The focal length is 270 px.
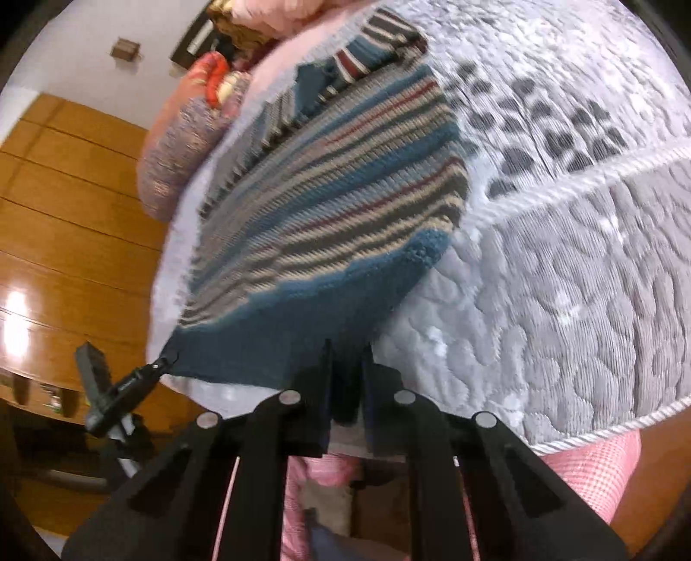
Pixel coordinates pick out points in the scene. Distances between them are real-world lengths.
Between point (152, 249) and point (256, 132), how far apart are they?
1816 mm

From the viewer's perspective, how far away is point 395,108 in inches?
8.47

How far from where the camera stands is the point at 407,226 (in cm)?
17.8

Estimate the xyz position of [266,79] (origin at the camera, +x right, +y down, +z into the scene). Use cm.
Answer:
(-26.2, -66.6, 64.4)

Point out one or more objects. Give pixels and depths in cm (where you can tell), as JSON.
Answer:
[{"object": "sweater", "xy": [328, 225], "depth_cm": 23.0}, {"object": "pink checked sheet", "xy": [596, 452]}]

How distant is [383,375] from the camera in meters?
0.097

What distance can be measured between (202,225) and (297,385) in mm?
537

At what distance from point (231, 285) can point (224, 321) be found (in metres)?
0.048

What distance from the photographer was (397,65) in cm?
22.6

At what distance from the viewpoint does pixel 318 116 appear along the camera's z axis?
304 mm

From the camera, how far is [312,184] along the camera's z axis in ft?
0.868

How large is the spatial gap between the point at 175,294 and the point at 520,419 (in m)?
0.731

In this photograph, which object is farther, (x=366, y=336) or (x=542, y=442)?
(x=366, y=336)

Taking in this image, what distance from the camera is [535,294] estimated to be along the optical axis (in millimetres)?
117

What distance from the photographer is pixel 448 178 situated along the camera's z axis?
0.164 m

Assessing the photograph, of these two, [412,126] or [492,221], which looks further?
[412,126]

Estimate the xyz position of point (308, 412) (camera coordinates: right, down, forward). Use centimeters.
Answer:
(-1.3, 4.2, 7.9)

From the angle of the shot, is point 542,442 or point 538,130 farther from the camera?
point 538,130
